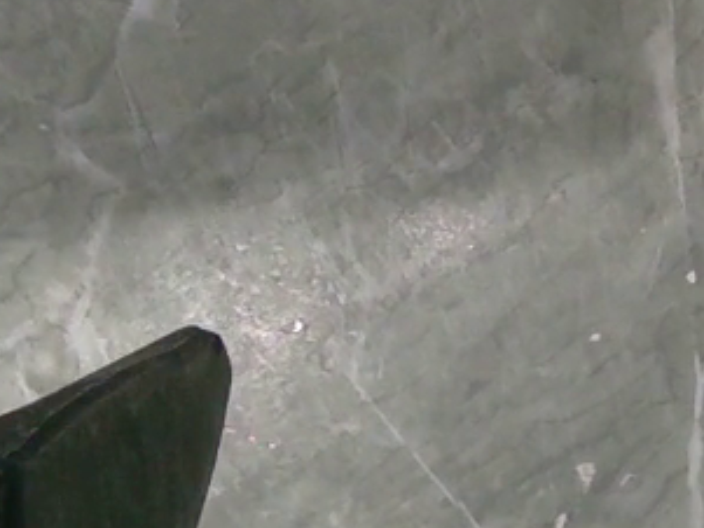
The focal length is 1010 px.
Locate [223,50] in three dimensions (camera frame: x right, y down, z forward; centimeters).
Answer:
(-2.0, -3.5, 17.1)

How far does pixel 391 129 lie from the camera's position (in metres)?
0.179

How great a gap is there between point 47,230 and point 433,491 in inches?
3.57

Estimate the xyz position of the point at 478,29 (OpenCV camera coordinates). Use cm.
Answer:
(2.2, -4.1, 17.3)

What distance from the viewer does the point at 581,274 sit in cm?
19.4

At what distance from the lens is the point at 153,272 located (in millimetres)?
186

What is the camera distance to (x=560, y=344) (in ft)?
0.656

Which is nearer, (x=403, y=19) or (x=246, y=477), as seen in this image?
(x=403, y=19)

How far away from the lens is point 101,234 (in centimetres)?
18.2

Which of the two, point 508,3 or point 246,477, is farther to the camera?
point 246,477

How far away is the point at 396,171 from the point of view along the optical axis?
0.182 meters

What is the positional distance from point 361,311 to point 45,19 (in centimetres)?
7.3

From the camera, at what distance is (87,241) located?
0.182m

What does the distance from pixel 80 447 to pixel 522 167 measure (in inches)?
3.97

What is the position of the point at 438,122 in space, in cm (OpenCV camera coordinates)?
(1.6, -2.5, 17.9)

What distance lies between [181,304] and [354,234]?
3.3 cm

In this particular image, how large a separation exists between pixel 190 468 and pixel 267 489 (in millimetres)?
67

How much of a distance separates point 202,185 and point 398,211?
34 mm

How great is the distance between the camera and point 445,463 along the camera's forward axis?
20.8 centimetres

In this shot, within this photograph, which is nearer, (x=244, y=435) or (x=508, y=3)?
(x=508, y=3)

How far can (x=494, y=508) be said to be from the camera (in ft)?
0.705
